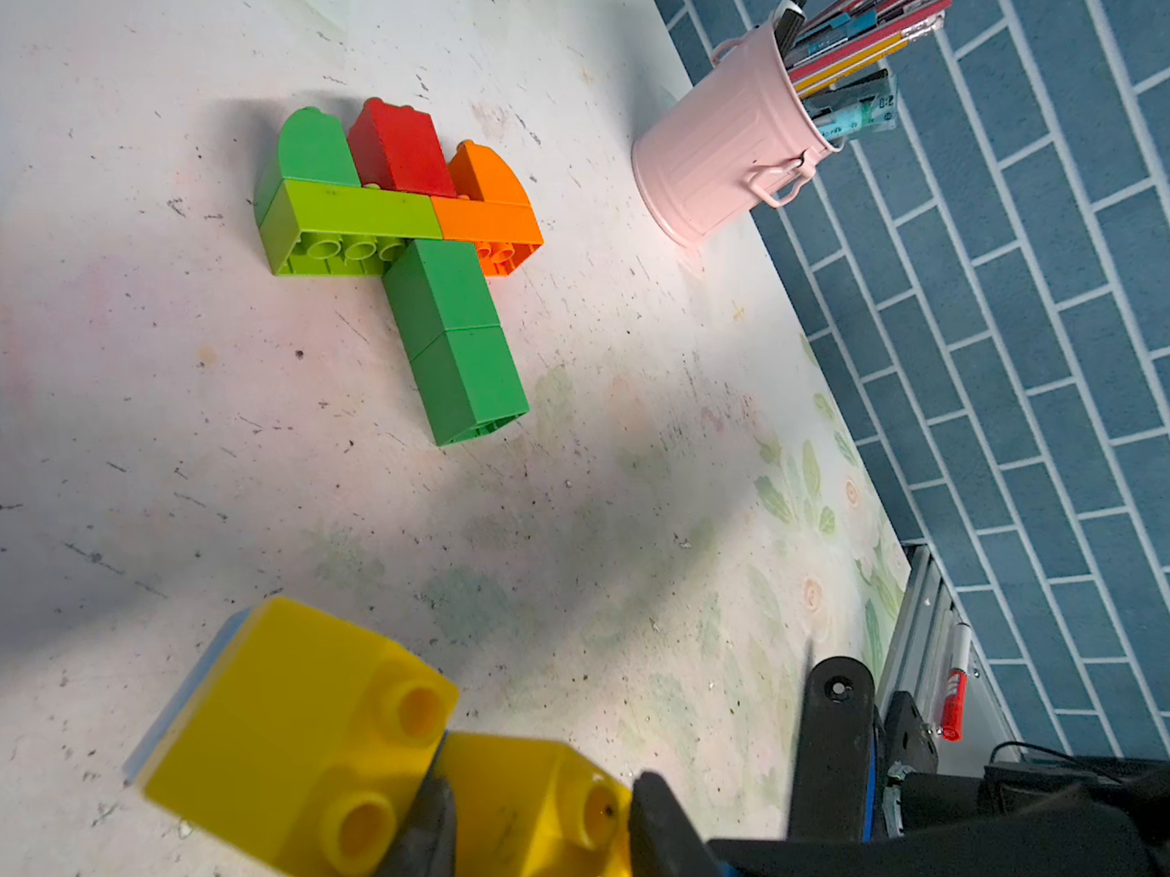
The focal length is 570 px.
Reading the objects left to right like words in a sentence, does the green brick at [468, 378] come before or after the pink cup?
before
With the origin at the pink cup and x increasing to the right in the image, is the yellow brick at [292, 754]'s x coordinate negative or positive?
negative
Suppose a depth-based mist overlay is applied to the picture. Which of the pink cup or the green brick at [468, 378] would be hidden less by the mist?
the green brick
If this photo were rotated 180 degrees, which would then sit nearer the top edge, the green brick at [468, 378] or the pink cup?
the green brick
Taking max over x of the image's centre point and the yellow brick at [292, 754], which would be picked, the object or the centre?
the centre
